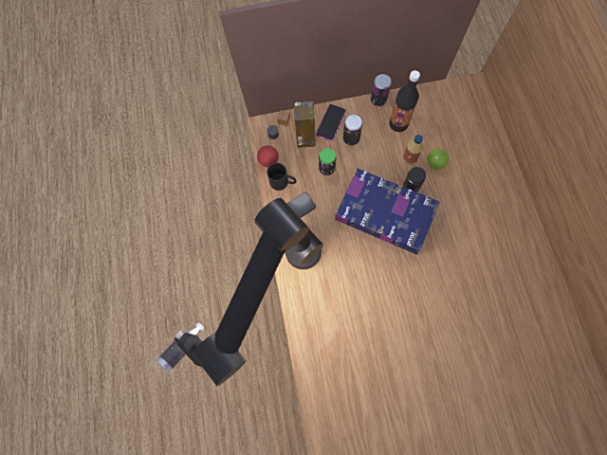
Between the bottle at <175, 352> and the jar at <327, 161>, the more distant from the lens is the jar.
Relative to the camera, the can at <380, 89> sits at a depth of 1.6 m.
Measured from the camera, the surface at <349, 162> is 1.6 m away.
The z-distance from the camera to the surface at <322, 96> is 2.1 m.
